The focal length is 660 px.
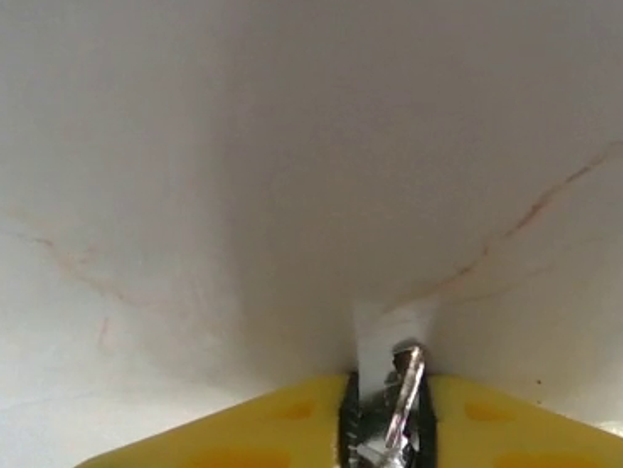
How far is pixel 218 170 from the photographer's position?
0.080 metres

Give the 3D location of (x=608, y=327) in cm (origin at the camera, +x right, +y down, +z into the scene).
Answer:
(3.8, 1.2, 8.2)

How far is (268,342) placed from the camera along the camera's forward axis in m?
0.094

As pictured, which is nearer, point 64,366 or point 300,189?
point 300,189

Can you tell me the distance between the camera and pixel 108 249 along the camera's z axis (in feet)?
0.297

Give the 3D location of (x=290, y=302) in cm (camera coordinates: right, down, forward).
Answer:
(-0.3, 0.9, 8.9)

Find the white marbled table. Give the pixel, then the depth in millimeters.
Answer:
(352, 21), 67 millimeters

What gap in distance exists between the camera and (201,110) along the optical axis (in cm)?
7.6

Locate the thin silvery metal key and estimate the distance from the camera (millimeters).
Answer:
(388, 458), 101 millimeters

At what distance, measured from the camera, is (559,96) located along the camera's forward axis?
6.7cm

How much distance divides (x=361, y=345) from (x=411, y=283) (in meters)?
0.013

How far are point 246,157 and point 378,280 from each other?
23 millimetres

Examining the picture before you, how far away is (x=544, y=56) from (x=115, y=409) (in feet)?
0.270

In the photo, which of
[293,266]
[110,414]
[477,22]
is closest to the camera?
[477,22]

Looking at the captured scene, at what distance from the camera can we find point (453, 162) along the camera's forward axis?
0.073 meters

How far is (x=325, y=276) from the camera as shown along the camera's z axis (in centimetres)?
8.6

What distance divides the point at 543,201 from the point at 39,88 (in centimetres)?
6.0

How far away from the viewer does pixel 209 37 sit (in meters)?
0.071
